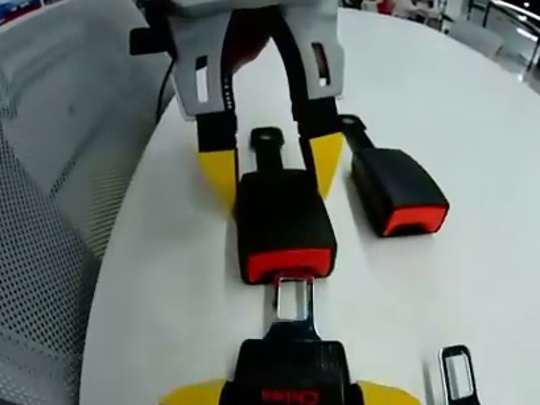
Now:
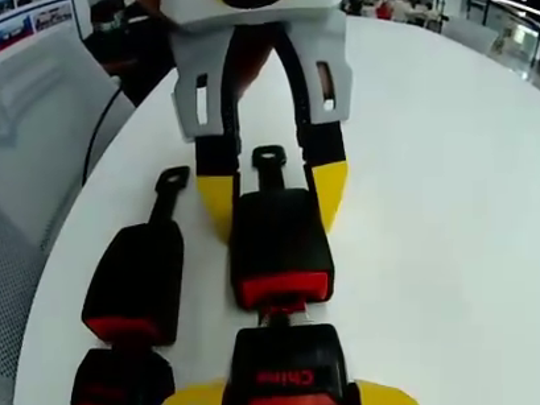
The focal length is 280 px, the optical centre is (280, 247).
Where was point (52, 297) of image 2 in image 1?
[135, 243]
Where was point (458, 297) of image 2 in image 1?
[510, 247]
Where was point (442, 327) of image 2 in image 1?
[505, 267]
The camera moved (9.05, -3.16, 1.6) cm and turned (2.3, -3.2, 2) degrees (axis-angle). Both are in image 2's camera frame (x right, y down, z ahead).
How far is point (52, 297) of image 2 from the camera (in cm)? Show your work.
In image 1: (135, 243)
Lens distortion: too large to triangulate
Estimated depth ≈ 16.4 cm
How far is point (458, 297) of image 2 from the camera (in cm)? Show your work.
In image 1: (510, 247)
Lens distortion: too large to triangulate
Estimated depth ≈ 15.2 cm
